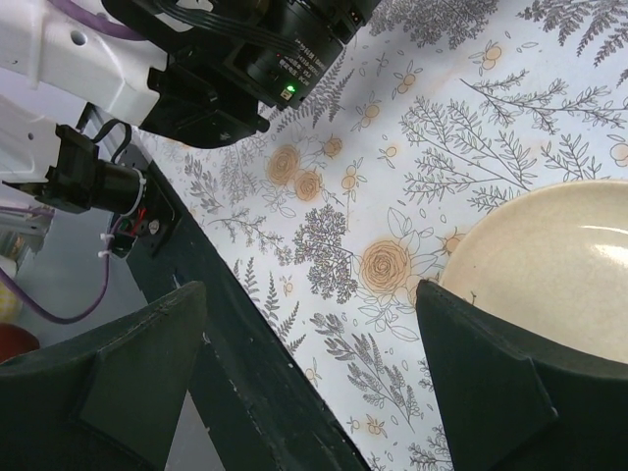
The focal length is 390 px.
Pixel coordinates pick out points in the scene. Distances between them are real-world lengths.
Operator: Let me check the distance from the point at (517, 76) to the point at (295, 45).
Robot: Somewhere around 14.8 centimeters.
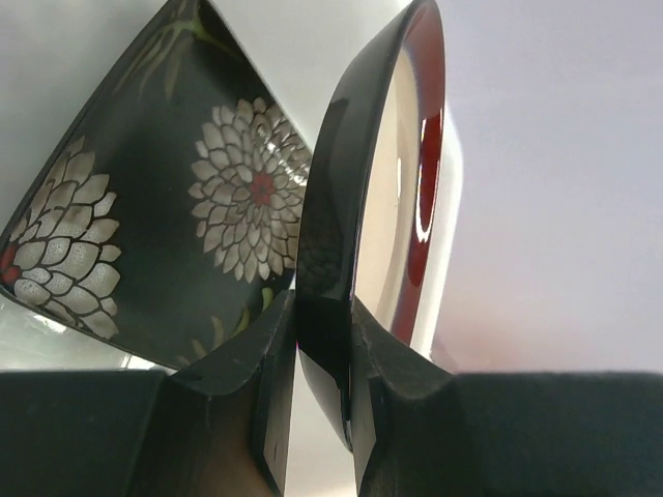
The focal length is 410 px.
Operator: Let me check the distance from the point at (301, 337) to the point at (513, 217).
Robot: Somewhere around 41.9 centimeters.
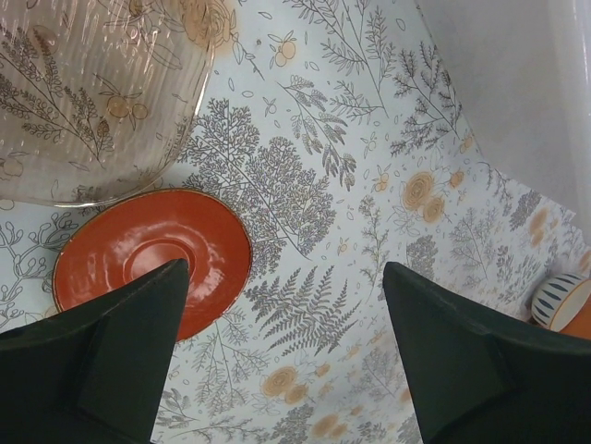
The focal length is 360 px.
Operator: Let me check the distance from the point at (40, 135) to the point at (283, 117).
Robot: Somewhere around 14.0 centimeters.
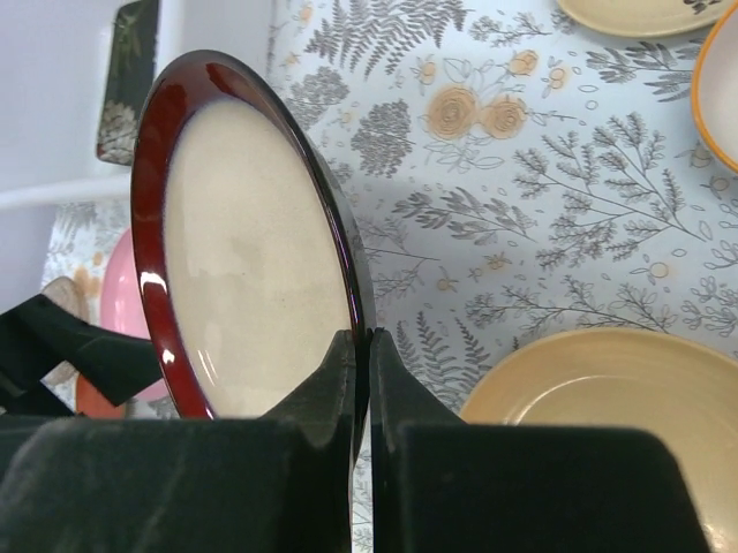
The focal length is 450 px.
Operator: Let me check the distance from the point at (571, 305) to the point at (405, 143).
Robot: Somewhere around 17.3 centimeters.
